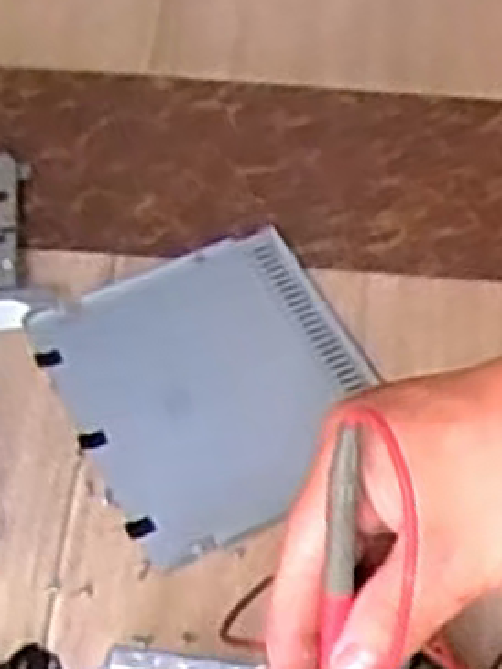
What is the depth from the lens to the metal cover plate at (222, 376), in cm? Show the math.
Edges: (82, 453), (341, 320)
Actual size parallel to the image plane ~ 16.1 cm
Apparent size = sqrt((341 - 82)**2 + (453 - 320)**2) = 291 px
Focal length ~ 1300 px
Distance = focal length * actual size / apparent size = 1300 * 16.1 / 291 = 71.9 cm
